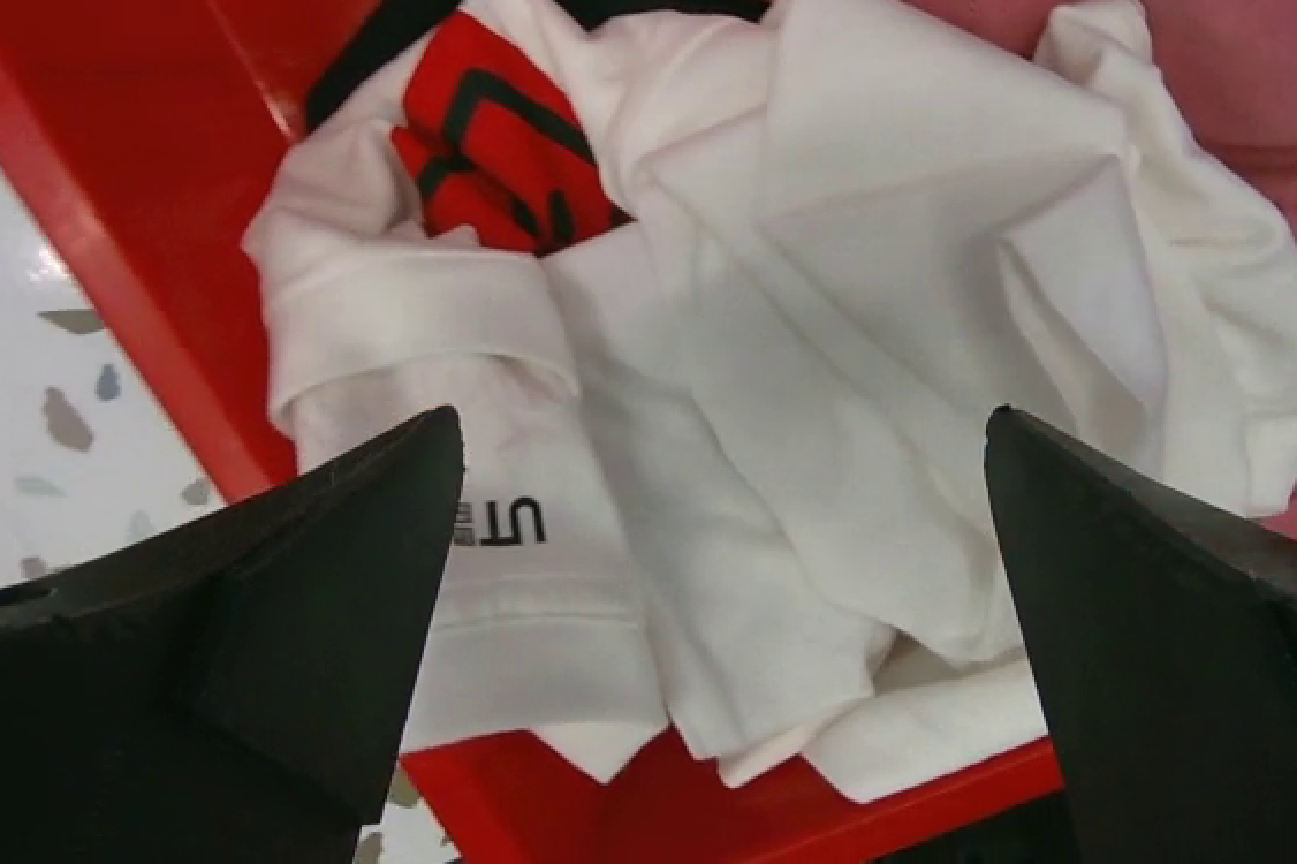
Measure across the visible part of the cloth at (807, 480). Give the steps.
Real size ≈ 18.3 cm
Edge pixels: (765, 16), (835, 785)
Size in pixels = sqrt((835 - 765)^2 + (785 - 16)^2) = 772 px
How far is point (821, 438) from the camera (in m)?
0.199
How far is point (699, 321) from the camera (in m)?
0.195
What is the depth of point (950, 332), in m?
0.182
